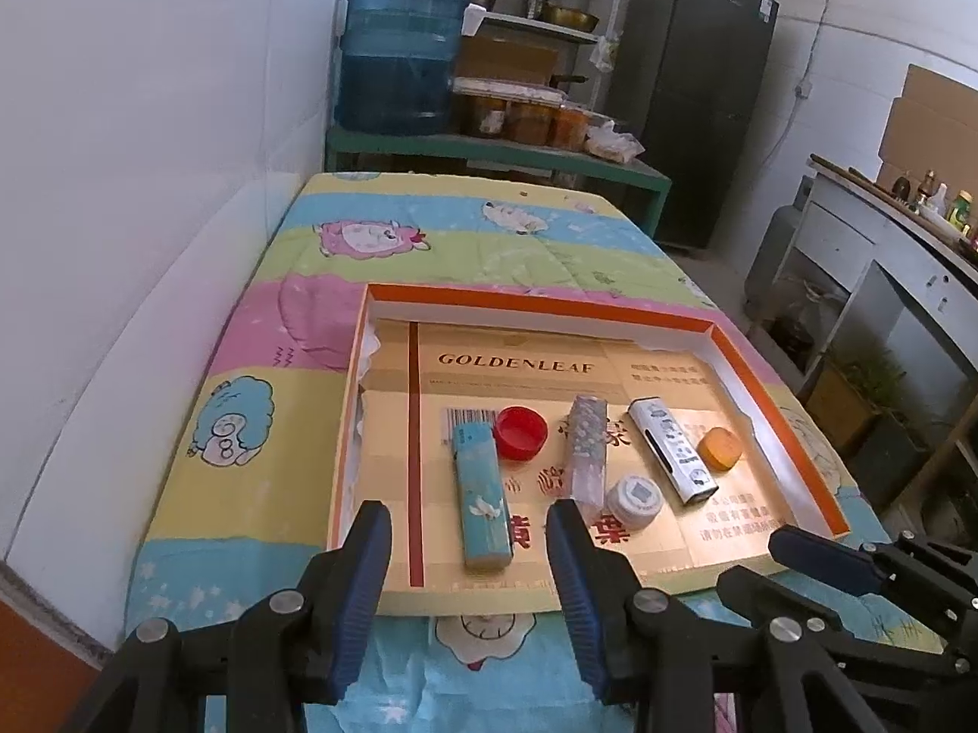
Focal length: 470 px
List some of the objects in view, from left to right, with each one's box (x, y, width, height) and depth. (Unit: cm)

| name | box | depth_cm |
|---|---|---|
| shallow cardboard box | [327, 283, 521, 332] | 24.6 |
| teal rectangular box | [452, 422, 60, 149] | 20.5 |
| clear plastic food container | [469, 96, 39, 43] | 91.5 |
| red bottle cap | [493, 406, 55, 55] | 26.3 |
| clear plastic food container | [506, 102, 49, 43] | 94.4 |
| clear plastic food container | [551, 104, 37, 47] | 96.0 |
| clear plastic case | [563, 396, 45, 129] | 22.9 |
| white bottle cap | [605, 475, 58, 55] | 23.5 |
| orange bottle cap | [696, 427, 47, 45] | 27.9 |

